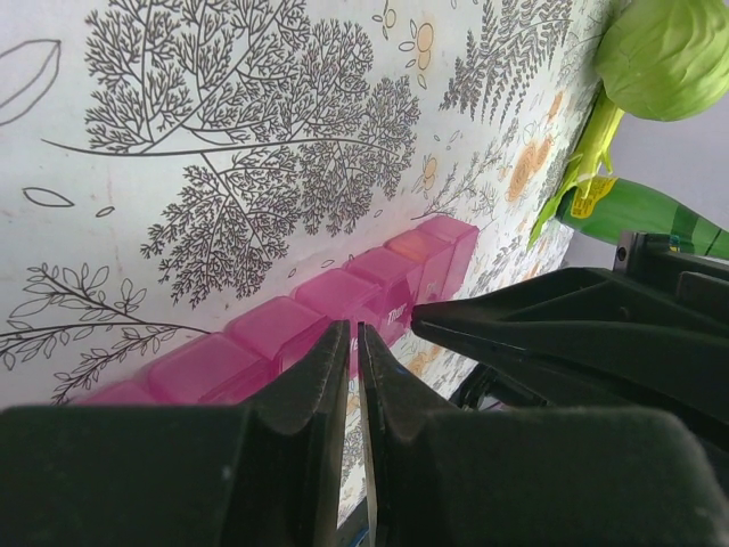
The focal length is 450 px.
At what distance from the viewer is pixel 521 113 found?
0.900ft

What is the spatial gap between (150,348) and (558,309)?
0.480 ft

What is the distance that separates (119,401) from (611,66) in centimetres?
39.2

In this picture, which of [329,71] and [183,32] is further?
[329,71]

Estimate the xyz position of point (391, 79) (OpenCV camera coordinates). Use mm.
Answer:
(12, -69, 155)

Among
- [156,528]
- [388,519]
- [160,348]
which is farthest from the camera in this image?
[160,348]

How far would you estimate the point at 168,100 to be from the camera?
9.6 centimetres

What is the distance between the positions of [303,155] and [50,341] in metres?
0.082

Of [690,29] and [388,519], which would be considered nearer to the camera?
[388,519]

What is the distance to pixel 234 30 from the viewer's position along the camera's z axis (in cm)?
10.1

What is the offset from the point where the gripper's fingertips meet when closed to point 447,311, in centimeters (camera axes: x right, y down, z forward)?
(3.9, -0.4, 3.6)

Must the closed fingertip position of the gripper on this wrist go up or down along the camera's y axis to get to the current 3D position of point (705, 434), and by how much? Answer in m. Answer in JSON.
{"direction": "down", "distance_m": 0.026}

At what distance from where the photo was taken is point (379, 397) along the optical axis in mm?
84

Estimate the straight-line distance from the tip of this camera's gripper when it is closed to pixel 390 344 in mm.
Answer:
47

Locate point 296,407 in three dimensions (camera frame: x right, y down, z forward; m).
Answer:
(-0.010, 0.022, 0.077)

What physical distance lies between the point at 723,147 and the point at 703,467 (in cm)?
72.3

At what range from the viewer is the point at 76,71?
8.0 cm

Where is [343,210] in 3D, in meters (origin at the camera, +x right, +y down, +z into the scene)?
(-0.004, -0.025, 0.165)

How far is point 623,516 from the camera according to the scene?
2.9 cm

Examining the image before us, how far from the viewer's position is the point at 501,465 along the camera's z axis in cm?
3.2

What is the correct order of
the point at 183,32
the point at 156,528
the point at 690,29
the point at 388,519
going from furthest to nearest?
1. the point at 690,29
2. the point at 183,32
3. the point at 388,519
4. the point at 156,528

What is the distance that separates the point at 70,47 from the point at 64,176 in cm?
2.3

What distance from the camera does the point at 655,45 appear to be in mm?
307

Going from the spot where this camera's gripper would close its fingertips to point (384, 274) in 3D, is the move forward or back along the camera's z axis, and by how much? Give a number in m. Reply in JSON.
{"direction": "forward", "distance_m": 0.026}

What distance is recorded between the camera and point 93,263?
0.097m

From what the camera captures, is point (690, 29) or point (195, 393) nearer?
point (195, 393)

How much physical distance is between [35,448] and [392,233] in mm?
179
